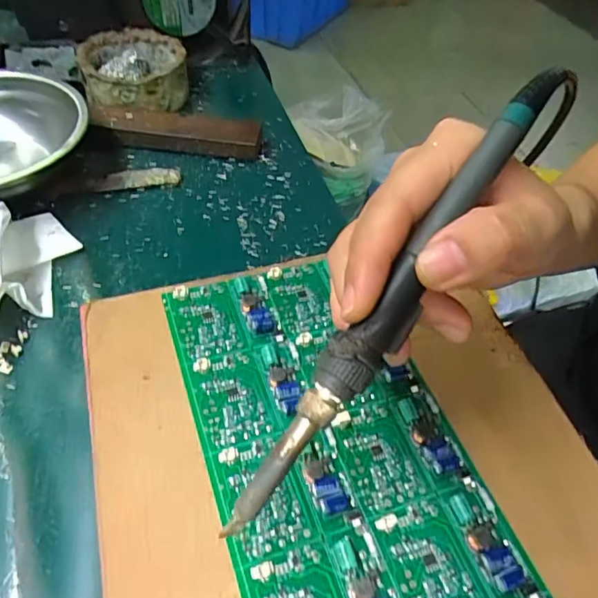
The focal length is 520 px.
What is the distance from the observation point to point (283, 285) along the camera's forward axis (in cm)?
27.5

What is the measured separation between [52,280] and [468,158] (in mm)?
242

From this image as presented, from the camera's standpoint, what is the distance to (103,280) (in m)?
0.309

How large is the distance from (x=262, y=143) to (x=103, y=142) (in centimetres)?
12.2

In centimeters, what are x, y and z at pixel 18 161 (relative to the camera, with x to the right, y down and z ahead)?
(-20.8, -10.1, 38.3)

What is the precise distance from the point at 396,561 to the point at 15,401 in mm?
191

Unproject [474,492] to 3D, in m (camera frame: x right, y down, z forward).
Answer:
(0.071, 0.079, 0.211)

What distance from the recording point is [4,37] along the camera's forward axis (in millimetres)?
503

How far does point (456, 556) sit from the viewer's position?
0.196 m

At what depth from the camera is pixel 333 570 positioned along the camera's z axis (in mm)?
190

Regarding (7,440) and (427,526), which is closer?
(427,526)

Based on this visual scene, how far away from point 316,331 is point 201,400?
0.216ft

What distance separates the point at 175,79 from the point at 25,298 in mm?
234

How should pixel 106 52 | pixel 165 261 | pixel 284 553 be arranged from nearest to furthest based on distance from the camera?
1. pixel 284 553
2. pixel 165 261
3. pixel 106 52

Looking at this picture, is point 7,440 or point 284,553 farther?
point 7,440

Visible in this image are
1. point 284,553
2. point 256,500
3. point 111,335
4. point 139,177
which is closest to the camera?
point 256,500

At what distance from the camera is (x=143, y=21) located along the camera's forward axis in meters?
0.471

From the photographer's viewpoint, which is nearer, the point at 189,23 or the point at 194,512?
the point at 194,512

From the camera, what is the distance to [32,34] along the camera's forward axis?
524mm

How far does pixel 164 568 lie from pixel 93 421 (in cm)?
7.2

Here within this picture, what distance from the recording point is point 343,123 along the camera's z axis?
862 mm

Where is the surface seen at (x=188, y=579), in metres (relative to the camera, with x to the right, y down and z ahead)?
(-0.042, 0.106, 0.195)

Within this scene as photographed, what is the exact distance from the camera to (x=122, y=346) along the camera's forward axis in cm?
25.6
